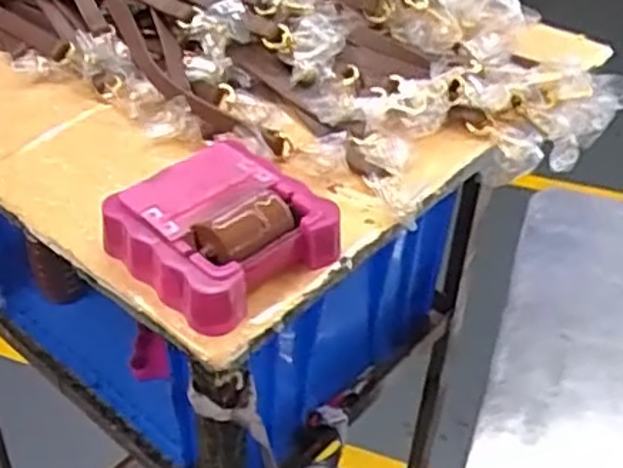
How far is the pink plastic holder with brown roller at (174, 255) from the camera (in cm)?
48.4
